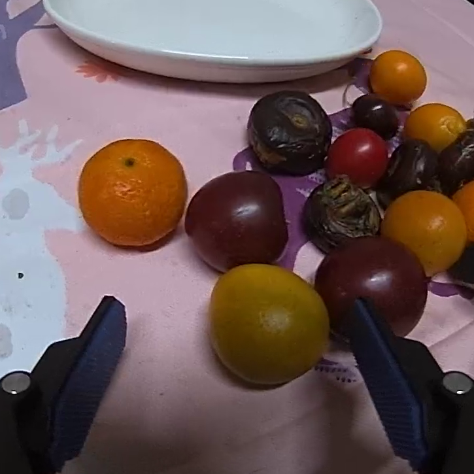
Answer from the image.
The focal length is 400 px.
If you sort the red tomato at <357, 157> and the yellow-green orange at <267, 322> by x ascending, which is at index 0, the red tomato at <357, 157> or the yellow-green orange at <267, 322>?

The yellow-green orange

If someone looks at a mirrored copy of this photo, which side, right or left, should they search for the single orange at <131, 191>?

Right

In a mirrored copy of this image, which would be further right, the single orange at <131, 191> or the yellow-green orange at <267, 322>?

The single orange

